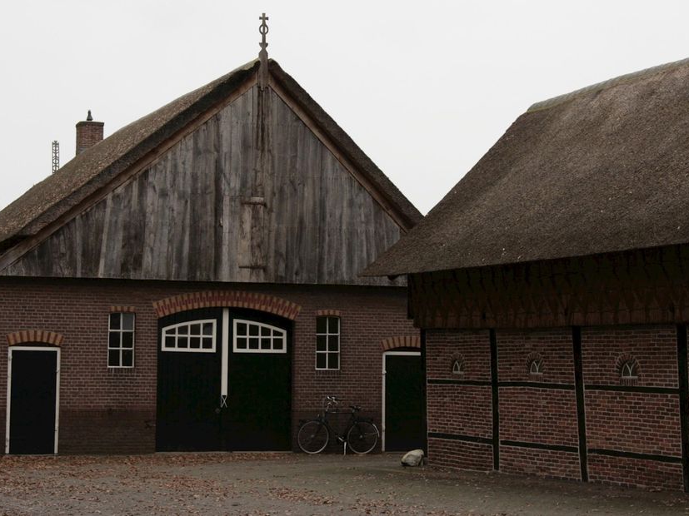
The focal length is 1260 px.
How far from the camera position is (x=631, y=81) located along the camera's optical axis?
20572 millimetres

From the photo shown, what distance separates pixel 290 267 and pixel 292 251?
0.31m

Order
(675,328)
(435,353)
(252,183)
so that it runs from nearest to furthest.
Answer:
1. (675,328)
2. (435,353)
3. (252,183)

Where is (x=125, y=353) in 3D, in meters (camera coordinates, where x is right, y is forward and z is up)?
(-3.95, 22.78, -1.72)

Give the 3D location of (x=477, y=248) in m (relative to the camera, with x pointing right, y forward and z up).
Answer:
(1.91, 18.09, 0.14)

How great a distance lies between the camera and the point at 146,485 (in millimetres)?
16985

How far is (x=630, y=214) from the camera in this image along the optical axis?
51.7 ft

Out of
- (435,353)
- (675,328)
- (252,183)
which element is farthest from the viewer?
(252,183)

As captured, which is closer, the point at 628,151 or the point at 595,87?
the point at 628,151

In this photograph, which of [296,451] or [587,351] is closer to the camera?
[587,351]

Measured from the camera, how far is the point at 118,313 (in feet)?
74.7

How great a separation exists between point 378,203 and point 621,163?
7.99 meters

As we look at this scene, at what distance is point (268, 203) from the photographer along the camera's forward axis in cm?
2403

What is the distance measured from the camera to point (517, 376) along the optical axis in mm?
18425

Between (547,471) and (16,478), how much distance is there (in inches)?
292

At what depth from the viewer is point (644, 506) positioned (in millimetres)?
14500

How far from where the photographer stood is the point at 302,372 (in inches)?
948

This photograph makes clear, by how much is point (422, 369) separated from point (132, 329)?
563 cm

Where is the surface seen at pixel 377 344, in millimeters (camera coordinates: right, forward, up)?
(652, 24697, -1688)

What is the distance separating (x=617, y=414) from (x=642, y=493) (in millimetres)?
1272

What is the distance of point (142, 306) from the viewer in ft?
75.1

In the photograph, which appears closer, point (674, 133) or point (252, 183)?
point (674, 133)

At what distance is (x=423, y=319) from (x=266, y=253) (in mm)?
4589
